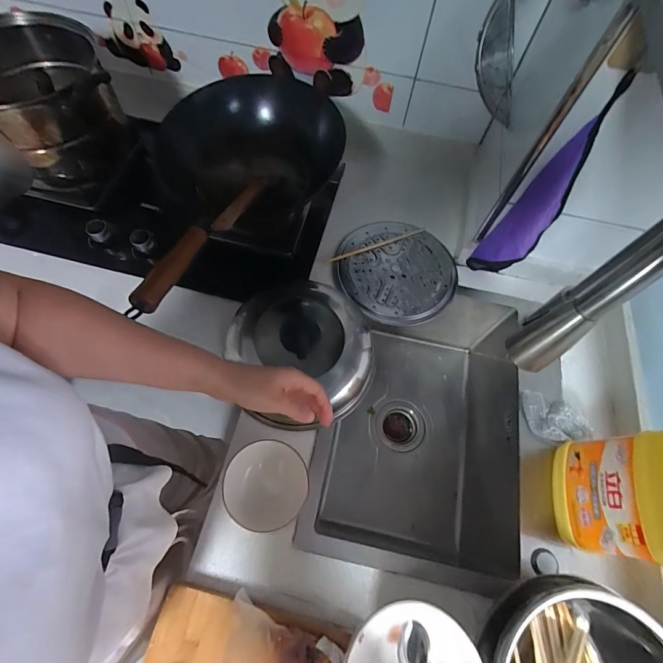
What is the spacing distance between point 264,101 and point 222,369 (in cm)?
54.9

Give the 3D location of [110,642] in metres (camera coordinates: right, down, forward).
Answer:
(-0.220, 0.311, 0.354)

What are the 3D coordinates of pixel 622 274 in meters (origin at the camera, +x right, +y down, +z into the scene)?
(0.260, -0.051, 0.318)

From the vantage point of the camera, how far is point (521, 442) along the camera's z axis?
613 millimetres

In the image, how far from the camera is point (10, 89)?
2.057 feet

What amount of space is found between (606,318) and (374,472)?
533 mm

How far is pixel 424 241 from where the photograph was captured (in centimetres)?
73.9

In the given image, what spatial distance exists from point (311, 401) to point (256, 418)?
0.190 m

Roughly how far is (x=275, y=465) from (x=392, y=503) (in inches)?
14.18

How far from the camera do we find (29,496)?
0.203 m

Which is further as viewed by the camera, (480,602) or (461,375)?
(461,375)

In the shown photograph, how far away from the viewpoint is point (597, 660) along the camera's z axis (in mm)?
435

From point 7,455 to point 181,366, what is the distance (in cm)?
16.3

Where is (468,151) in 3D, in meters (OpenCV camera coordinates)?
(0.302, -0.397, 0.781)

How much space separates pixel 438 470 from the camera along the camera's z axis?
2.512 ft

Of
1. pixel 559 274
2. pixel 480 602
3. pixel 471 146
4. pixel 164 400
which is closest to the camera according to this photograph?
pixel 480 602

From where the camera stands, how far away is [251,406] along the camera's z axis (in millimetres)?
370

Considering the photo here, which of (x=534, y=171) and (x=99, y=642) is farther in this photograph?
(x=534, y=171)

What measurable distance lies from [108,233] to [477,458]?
878 mm

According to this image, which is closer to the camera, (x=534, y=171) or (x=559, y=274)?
(x=534, y=171)

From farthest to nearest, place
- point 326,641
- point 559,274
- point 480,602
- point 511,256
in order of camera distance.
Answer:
1. point 559,274
2. point 511,256
3. point 480,602
4. point 326,641

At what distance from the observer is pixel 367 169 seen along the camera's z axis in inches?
32.86

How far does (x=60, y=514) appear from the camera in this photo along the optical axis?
21.9cm
